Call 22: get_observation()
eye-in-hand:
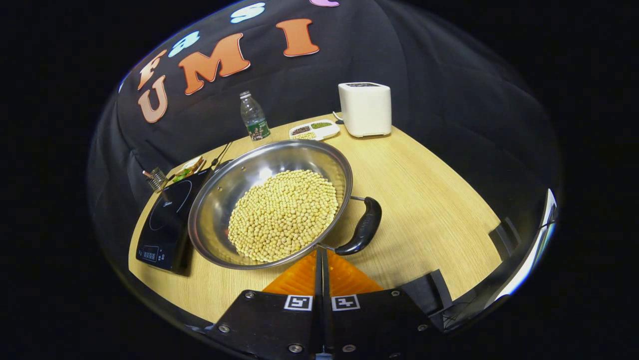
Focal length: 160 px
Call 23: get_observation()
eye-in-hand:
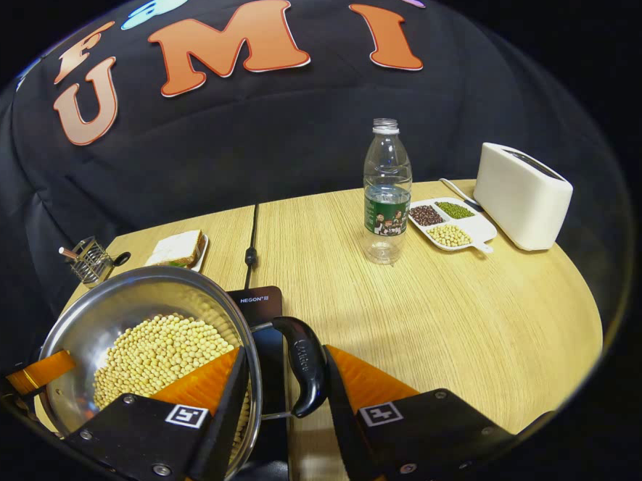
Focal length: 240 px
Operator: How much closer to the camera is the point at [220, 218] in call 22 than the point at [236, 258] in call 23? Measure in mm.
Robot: 147 mm.
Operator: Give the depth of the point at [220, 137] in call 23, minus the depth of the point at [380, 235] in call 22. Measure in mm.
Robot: 289 mm.
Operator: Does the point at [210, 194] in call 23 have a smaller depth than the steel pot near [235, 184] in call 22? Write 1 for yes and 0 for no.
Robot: 0
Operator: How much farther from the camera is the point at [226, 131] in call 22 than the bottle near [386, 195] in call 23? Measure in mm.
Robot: 399 mm.
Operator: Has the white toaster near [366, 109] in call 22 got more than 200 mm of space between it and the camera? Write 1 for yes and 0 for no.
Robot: 1
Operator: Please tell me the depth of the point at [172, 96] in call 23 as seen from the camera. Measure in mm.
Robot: Approx. 370 mm.
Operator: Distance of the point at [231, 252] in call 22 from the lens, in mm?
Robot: Approx. 184 mm.
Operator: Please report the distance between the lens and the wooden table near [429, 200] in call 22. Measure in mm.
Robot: Approx. 215 mm.
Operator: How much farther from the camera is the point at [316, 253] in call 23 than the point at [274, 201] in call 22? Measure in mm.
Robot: 117 mm.
